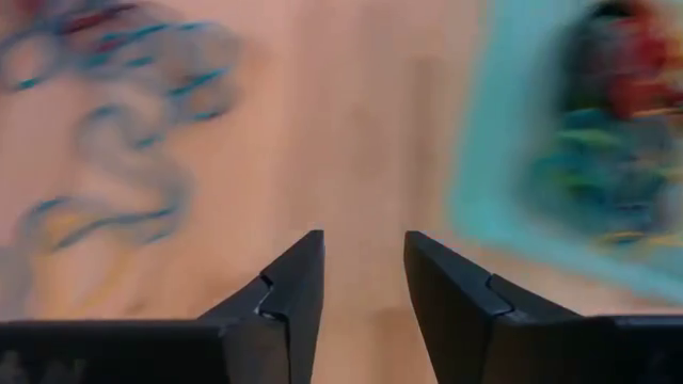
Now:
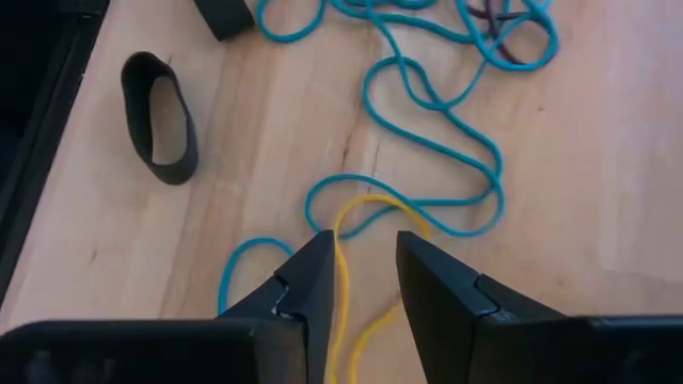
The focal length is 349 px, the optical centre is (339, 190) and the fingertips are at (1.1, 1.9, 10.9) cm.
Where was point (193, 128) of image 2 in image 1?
out of view
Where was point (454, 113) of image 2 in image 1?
[154, 151]
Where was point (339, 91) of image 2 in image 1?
[61, 130]
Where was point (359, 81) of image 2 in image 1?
[77, 123]
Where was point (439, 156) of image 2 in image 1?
[135, 182]
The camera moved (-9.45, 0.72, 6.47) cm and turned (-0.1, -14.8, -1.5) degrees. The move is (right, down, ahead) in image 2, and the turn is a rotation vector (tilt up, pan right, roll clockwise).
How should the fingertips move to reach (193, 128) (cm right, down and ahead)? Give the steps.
Match in image 1: out of view, so can't triangulate
Depth ≈ 14.9 cm
Right of the camera = (x − centre x) × depth ÷ focal length = (193 − 339) × 14.9 ÷ 349 = -6.2 cm
Down from the camera = (y − centre y) × depth ÷ focal length = (128 − 190) × 14.9 ÷ 349 = -2.6 cm
Offset = (right, down, depth) − fingertips = (-6.2, -2.6, 14.9) − (1.1, 1.9, 10.9) = (-7.3, -4.5, 4.0) cm
Would closing now pinch that exact spot? no
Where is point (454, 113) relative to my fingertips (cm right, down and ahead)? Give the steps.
Match in image 1: (154, 151)
Lens distortion: small
Without the rotation = (154, 151) rotated by (0.1, 14.8, 1.5) degrees = (259, 151)
Disparity in x = 259 − 454 = -195 px
Pixels from centre = 259 − 339 = -80 px
Depth = (focal length × move right − pixels from centre × move ahead) ÷ disparity = (349 × (-9.45) − (-80) × 6.47) ÷ (-195) = (-3298.05 − (-517.6)) ÷ (-195) = -2780.45 ÷ (-195) = 14.3 cm
Right of the camera = (x − centre x) × depth ÷ focal length = (454 − 339) × 14.3 ÷ 349 = 4.7 cm
Down from the camera = (y − centre y) × depth ÷ focal length = (113 − 190) × 14.3 ÷ 349 = -3.2 cm
Offset = (right, down, depth) − fingertips = (4.7, -3.2, 14.3) − (1.1, 1.9, 10.9) = (3.6, -5.1, 3.4) cm
Would closing now pinch that exact spot? no
